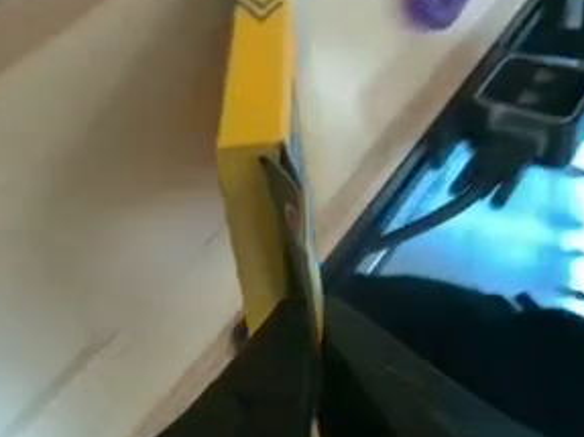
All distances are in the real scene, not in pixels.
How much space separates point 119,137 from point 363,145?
12.0cm

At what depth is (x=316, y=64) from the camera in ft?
0.69

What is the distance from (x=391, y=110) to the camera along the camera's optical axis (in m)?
0.26

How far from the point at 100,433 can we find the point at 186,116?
0.09 meters

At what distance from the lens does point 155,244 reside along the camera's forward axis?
168 millimetres

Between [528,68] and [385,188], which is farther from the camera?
[528,68]

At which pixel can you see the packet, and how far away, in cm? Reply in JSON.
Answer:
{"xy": [255, 82], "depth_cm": 10.2}

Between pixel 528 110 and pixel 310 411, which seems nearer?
pixel 310 411

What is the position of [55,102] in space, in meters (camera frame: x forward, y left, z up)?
(0.133, 0.049, 0.024)

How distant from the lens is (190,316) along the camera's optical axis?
0.19 metres

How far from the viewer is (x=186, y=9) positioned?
0.516 ft

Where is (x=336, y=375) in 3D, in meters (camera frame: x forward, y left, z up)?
(0.086, -0.006, -0.020)

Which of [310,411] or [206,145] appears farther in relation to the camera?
[206,145]

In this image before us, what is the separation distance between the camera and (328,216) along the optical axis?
241mm

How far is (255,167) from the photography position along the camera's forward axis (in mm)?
91

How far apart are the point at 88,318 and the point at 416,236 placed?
0.16 meters

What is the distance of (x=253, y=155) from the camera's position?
3.54 inches
